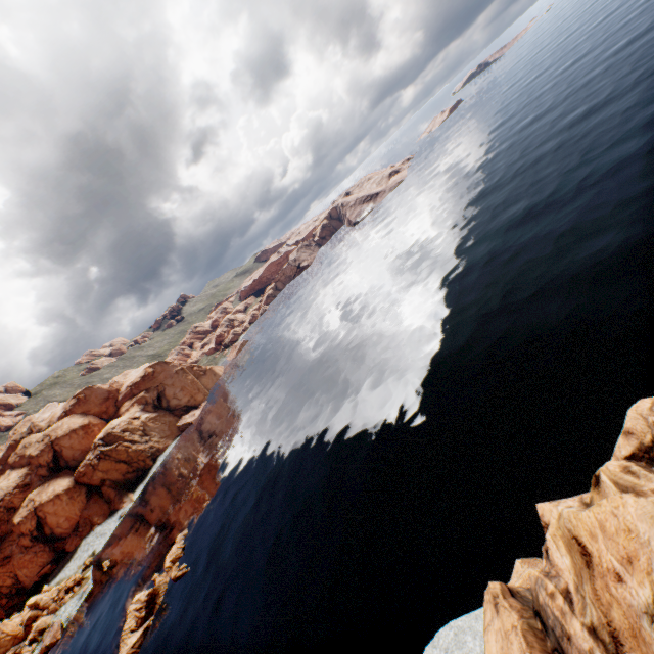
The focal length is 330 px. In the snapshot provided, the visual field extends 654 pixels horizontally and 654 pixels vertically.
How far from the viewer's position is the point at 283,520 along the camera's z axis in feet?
118

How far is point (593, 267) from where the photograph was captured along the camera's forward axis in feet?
101

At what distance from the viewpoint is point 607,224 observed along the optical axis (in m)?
33.5

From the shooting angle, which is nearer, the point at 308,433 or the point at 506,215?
the point at 308,433

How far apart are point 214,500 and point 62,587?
43.1m

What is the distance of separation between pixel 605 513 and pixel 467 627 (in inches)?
673

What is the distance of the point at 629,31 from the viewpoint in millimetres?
70625

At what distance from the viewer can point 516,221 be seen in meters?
46.8

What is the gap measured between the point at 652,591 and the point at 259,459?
165 ft

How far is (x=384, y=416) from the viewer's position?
36.6 metres

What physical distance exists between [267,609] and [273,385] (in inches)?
1679

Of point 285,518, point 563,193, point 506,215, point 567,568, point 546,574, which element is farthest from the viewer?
point 506,215

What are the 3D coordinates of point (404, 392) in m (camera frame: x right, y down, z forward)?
(8.78, 7.50, 37.22)

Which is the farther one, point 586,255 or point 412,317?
point 412,317

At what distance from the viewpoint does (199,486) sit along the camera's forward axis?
5875 centimetres

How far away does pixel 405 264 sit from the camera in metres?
65.9

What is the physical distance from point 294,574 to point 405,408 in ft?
61.3

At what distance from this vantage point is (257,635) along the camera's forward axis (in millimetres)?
27922

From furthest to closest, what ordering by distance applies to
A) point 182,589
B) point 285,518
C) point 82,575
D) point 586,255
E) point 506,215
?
point 82,575 → point 506,215 → point 182,589 → point 285,518 → point 586,255

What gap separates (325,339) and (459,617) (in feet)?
166

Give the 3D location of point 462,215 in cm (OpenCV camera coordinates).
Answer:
(2611, -2158, 6306)

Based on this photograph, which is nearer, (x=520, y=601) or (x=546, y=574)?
(x=546, y=574)

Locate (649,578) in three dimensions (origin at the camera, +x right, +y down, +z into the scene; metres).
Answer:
(5.49, 4.29, 5.57)
